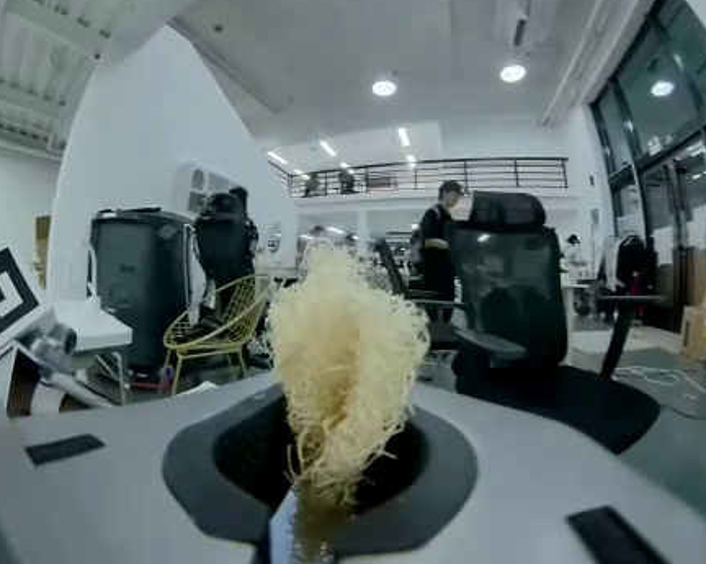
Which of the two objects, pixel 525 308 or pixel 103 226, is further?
pixel 103 226

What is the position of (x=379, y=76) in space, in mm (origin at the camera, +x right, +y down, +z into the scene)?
(726, -4737, 4570)

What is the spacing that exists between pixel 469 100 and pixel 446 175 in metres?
1.96

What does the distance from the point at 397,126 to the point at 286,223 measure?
387.4 cm

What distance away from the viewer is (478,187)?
5.13 m

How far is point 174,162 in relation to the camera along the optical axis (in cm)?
212.6

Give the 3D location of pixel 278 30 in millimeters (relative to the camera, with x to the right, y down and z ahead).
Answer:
(-1453, -5160, 3398)

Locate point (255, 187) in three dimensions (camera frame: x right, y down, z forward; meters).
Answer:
(-1.571, -1.518, 3.604)

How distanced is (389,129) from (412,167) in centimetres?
117.4

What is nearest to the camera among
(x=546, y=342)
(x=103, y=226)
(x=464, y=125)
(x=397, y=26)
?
(x=546, y=342)

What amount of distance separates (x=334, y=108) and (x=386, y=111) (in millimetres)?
1416

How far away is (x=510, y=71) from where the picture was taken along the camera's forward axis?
11.170ft

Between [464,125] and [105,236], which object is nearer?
[105,236]

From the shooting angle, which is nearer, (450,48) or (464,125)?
(450,48)

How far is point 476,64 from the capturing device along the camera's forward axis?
3.77 metres

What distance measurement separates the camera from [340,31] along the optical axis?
350.4 cm

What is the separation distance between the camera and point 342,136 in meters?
6.04

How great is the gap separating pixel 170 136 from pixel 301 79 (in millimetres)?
4471

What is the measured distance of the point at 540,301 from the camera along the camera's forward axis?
0.84 metres

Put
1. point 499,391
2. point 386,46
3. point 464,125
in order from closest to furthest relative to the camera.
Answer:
point 499,391 < point 386,46 < point 464,125

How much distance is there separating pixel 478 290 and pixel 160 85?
3390 mm

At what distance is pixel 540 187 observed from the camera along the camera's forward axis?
455.4cm

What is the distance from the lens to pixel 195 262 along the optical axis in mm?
1516
